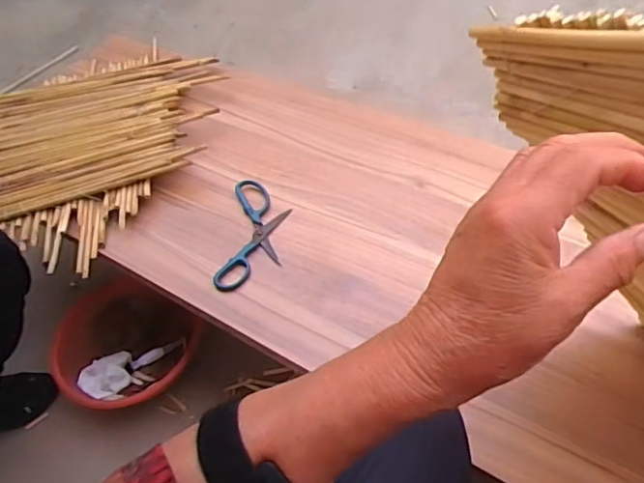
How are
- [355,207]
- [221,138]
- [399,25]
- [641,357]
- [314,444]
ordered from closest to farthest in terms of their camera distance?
[314,444] < [641,357] < [355,207] < [221,138] < [399,25]

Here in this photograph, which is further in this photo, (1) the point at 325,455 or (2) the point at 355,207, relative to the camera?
(2) the point at 355,207

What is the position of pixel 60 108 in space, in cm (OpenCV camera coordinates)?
(-45.5, -23.2, 93.8)

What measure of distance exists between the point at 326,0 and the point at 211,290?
1.290 meters

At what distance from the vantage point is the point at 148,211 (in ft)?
2.792

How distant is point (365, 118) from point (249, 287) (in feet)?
1.253

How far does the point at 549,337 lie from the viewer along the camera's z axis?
0.213 meters

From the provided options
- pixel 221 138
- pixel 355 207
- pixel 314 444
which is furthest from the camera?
pixel 221 138

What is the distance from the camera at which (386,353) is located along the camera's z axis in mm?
238

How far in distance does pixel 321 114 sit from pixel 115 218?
39.3 centimetres

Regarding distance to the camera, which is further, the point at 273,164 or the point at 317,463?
the point at 273,164

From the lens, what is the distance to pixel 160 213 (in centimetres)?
82.9

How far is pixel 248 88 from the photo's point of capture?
3.325 ft

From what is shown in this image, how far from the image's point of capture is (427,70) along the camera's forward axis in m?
1.434

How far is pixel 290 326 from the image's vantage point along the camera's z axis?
0.702m

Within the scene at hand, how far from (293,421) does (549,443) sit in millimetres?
423

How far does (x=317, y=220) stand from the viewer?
2.678 feet

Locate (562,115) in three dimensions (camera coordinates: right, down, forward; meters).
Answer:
(0.180, -0.094, 0.403)

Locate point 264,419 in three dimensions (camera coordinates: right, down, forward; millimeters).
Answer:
(-26, 80, 243)

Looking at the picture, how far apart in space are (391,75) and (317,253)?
812mm

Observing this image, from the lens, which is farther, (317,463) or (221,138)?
(221,138)

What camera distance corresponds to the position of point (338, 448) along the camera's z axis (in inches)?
9.29

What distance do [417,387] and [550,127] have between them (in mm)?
287
